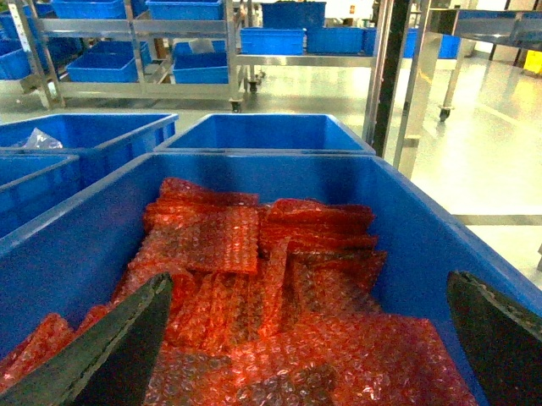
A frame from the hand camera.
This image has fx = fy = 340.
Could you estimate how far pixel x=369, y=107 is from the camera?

Roughly 78.1 centimetres

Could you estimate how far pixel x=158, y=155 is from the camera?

Roughly 49.6 centimetres

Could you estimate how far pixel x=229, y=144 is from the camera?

Roughly 97.1 centimetres

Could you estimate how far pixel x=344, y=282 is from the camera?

Roughly 39.0 centimetres

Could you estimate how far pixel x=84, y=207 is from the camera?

Roughly 31.7 centimetres

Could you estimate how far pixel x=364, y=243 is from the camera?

Roughly 41.9 centimetres

